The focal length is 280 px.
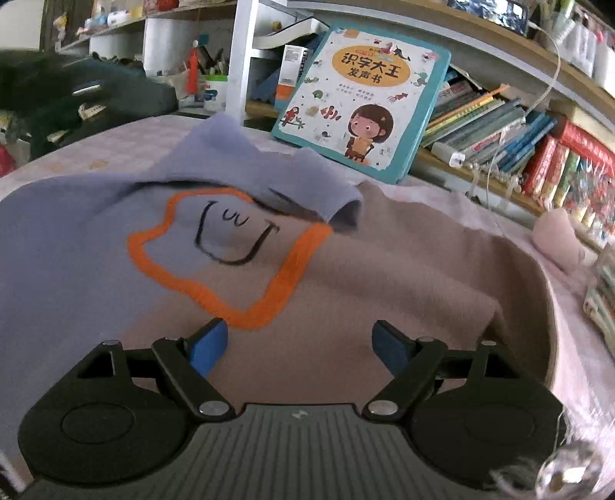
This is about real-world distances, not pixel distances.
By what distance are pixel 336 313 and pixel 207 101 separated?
0.66 meters

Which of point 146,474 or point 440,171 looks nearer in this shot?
point 146,474

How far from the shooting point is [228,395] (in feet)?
0.42

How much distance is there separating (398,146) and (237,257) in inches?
12.78

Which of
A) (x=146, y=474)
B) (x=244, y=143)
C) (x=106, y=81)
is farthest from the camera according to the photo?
(x=106, y=81)

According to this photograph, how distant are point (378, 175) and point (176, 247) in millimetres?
317

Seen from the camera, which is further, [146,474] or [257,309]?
[257,309]

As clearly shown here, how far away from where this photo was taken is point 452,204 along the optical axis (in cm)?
38.4

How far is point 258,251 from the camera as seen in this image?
207 millimetres

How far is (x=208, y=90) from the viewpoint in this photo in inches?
23.75

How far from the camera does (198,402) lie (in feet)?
0.19

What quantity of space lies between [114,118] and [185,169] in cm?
39.9

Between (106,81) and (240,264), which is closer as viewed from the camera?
(240,264)

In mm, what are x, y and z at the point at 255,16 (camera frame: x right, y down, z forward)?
(-84, -481, 424)

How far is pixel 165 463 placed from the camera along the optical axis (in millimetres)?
38

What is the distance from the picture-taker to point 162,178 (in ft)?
0.90

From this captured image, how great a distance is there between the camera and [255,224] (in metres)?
0.22

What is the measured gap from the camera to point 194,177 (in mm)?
271

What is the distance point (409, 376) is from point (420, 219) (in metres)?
0.26

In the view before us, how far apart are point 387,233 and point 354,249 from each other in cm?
8.0

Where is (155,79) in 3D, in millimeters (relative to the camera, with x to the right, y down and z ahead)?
(-426, -532, 665)

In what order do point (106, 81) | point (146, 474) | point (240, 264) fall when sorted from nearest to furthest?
1. point (146, 474)
2. point (240, 264)
3. point (106, 81)

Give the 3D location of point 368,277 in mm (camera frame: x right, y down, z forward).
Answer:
(48, 15, 189)
